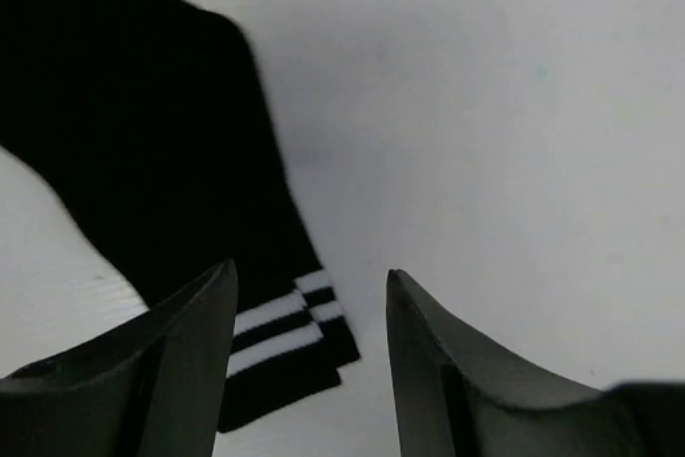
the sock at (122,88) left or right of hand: left
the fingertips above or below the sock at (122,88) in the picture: below
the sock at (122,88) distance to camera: 22.1 cm
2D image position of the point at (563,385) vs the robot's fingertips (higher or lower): lower
